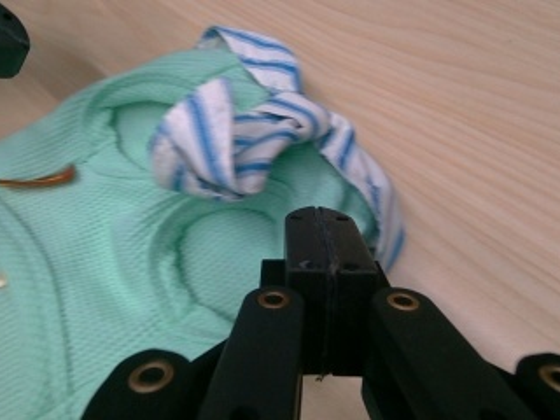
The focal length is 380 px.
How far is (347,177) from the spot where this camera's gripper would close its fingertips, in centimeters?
3.7

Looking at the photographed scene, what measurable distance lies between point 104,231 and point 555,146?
0.670ft

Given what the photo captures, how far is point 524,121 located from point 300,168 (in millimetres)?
116

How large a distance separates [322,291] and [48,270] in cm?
13.4

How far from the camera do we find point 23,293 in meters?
0.153

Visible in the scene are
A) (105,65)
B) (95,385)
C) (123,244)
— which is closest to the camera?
(95,385)

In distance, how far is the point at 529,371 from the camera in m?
0.055

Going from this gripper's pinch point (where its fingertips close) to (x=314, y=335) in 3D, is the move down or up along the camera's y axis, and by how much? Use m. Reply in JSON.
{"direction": "down", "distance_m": 0.018}

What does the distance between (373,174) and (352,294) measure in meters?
0.084

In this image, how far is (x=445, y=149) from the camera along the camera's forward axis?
0.175 metres

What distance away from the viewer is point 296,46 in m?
0.216

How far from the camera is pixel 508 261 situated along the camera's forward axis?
0.147 meters

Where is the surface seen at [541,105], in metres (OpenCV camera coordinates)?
(0.127, -0.051, 0.184)

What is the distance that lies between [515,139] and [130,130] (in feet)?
0.597

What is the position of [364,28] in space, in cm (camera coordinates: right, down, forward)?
(4.9, -10.6, 22.1)

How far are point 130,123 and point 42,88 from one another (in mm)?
72

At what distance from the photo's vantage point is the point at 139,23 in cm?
23.7

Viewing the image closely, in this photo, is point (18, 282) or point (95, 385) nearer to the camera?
point (95, 385)

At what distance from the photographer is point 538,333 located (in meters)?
0.133

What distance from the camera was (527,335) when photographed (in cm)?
13.3

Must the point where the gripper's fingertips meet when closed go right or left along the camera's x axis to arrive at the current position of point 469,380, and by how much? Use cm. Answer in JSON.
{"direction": "right", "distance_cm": 1.7}

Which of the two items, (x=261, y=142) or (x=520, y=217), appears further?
(x=520, y=217)

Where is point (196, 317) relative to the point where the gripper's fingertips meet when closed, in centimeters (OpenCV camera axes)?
(-3.7, 3.1, 1.8)

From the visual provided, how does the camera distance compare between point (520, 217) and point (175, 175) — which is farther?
point (520, 217)

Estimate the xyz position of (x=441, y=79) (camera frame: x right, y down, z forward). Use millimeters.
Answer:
(84, -68, 197)

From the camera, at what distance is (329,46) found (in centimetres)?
21.5

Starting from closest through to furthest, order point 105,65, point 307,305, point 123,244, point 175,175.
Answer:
point 307,305 < point 175,175 < point 123,244 < point 105,65
